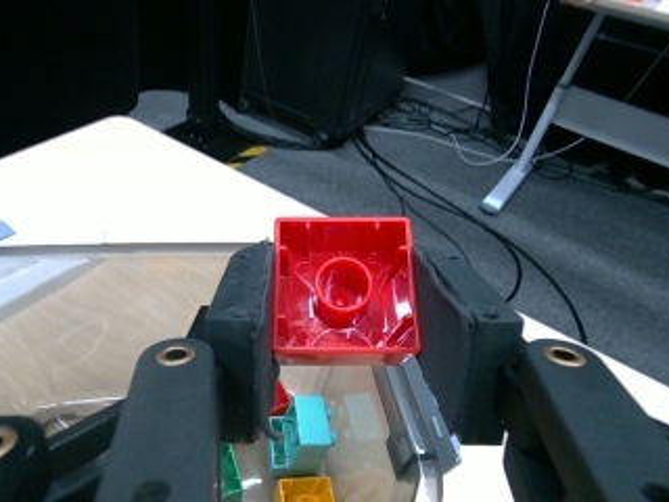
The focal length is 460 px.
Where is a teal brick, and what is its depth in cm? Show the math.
Location: (312, 425)
Opposite edges: (301, 396), (301, 473)
Size in pixels = 473 - 396 = 77 px
True size ≈ 4.7 cm
Depth = focal length · true size / size in pixels = 460 · 4.7 / 77 = 28.1 cm
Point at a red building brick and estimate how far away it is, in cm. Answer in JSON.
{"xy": [345, 287], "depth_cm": 10.5}
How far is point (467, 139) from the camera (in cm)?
209.9
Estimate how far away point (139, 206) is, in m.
0.472
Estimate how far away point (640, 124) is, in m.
1.600
